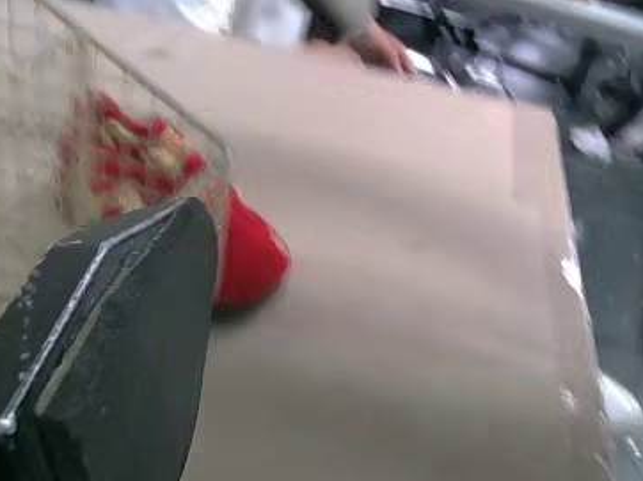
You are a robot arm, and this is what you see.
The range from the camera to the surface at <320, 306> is 37.5cm.
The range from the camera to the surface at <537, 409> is 33.3cm.
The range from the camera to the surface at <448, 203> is 48.3cm.
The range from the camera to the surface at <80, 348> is 6.4cm.
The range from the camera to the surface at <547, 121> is 63.3cm.
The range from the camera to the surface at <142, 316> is 7.6cm.
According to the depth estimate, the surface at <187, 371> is 9.1cm from the camera.
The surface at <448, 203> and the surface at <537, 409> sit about 18.4cm from each other.
